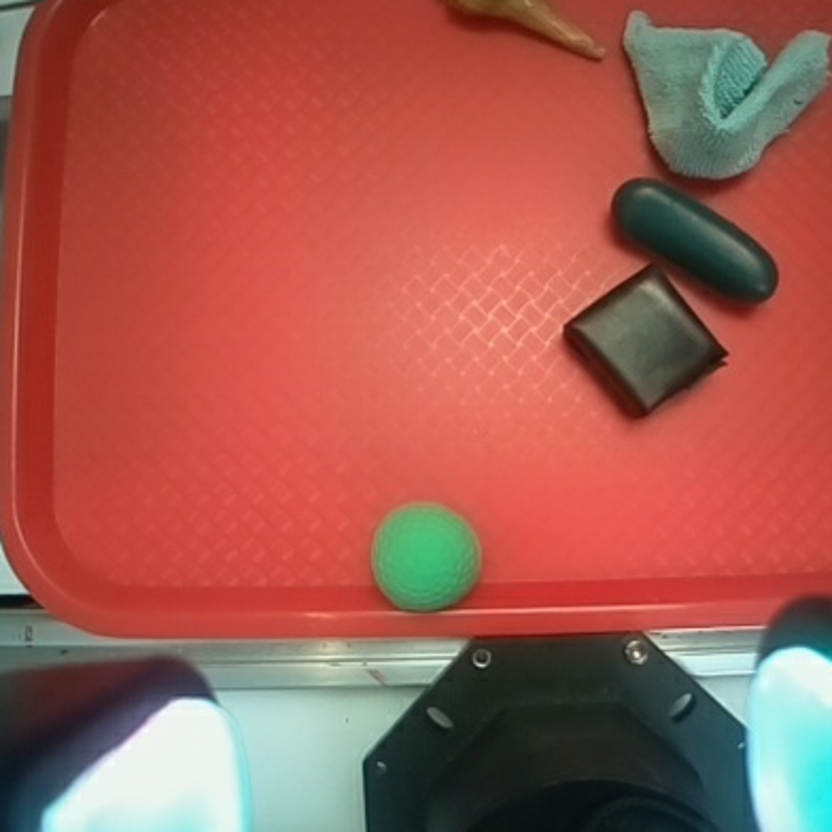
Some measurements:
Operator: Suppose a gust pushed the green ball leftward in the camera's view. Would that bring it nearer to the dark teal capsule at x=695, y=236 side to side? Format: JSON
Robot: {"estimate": "no"}
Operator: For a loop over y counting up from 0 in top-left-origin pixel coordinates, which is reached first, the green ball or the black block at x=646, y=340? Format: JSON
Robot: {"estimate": "the black block"}
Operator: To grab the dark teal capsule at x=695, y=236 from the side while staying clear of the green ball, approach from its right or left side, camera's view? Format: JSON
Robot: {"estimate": "right"}
